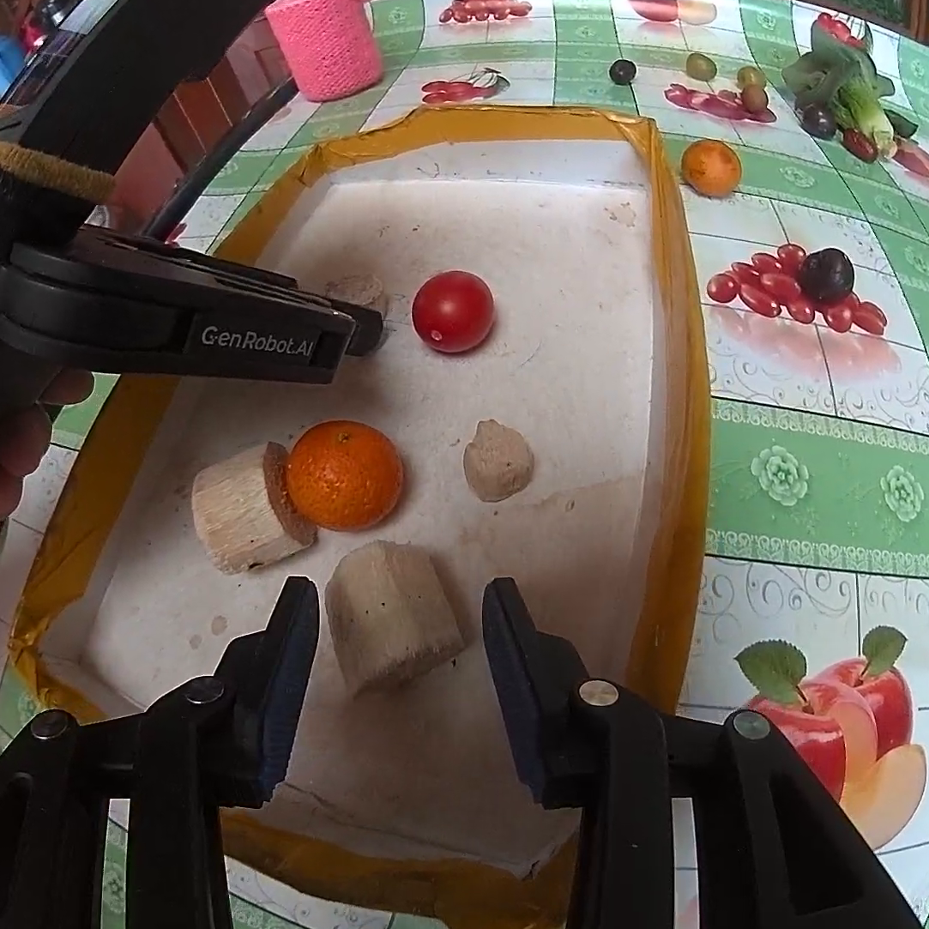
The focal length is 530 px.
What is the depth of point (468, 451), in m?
0.159
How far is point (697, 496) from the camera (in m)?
0.103
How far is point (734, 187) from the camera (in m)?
0.200
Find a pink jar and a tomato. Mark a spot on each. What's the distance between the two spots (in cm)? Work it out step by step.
Pink jar: at (323, 34), depth ≈ 31.4 cm
Tomato: at (452, 311), depth ≈ 17.9 cm
Difference across the image ≈ 28.8 cm
Depth difference = 31.4 − 17.9 = 13.5 cm
Total distance = √(difference across the image² + depth difference²) = √(28.8² + 13.5²) = 31.8 cm
